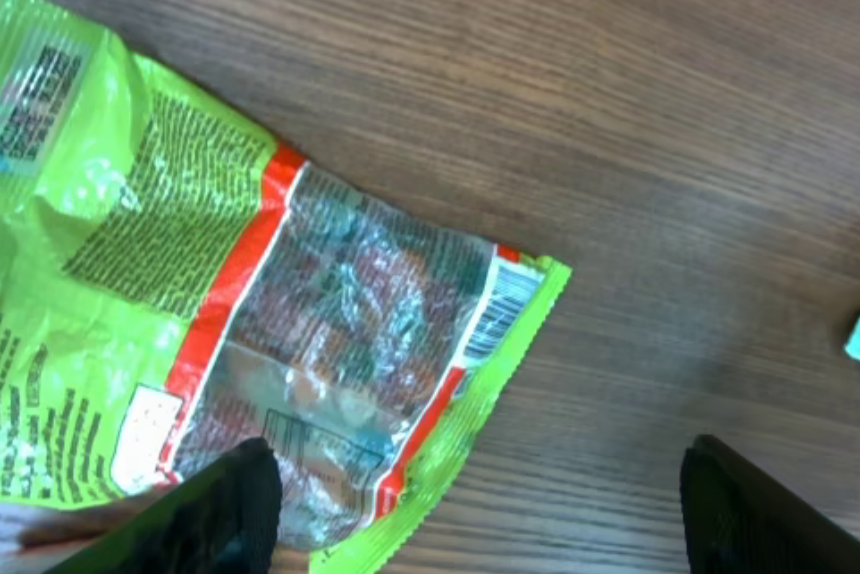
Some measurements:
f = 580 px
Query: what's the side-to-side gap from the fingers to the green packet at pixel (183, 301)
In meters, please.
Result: Left: 0.082m.
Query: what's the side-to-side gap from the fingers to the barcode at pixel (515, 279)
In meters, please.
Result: Right: 0.011m.
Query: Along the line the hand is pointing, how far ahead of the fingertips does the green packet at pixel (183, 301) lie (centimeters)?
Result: About 6.7cm.
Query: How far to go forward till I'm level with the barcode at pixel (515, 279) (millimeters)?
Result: About 97mm.
